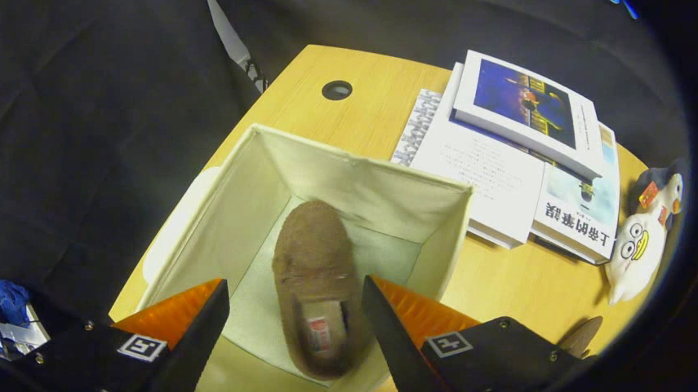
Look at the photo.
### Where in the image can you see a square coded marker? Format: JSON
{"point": [141, 346]}

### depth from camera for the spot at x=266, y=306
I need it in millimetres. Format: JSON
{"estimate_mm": 304}

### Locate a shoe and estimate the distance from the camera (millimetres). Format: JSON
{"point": [310, 241], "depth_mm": 256}

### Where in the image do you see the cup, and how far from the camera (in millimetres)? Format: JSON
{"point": null, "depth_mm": null}

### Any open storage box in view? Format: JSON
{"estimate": true}

